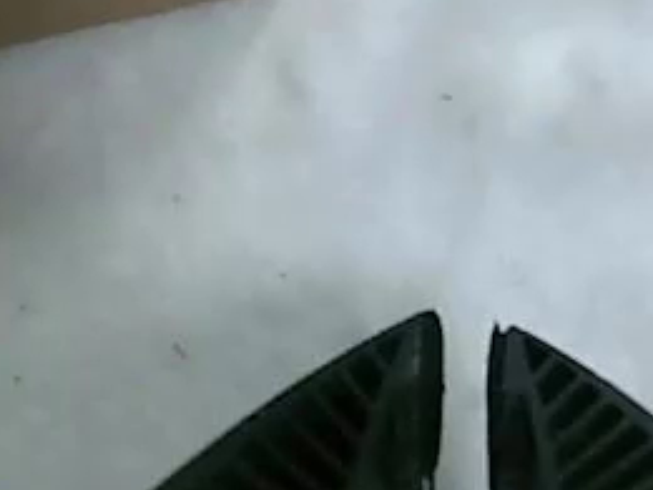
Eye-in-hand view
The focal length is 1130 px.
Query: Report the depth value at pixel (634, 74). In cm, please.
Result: 18.7
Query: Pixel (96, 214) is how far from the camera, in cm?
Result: 19.6
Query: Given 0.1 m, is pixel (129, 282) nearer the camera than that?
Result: No
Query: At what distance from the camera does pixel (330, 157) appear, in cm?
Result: 19.1
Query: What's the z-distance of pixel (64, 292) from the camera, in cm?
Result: 19.6
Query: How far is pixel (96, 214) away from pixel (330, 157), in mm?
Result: 40
